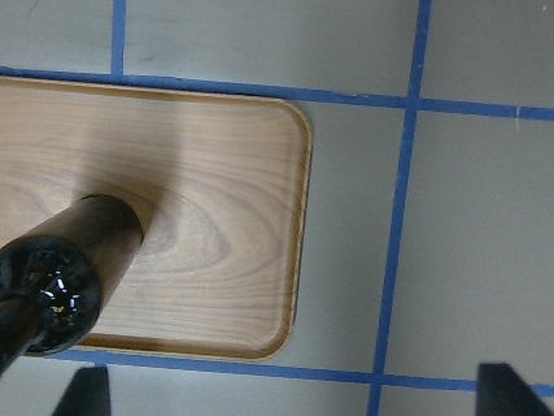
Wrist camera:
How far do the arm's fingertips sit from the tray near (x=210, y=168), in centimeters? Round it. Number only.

34

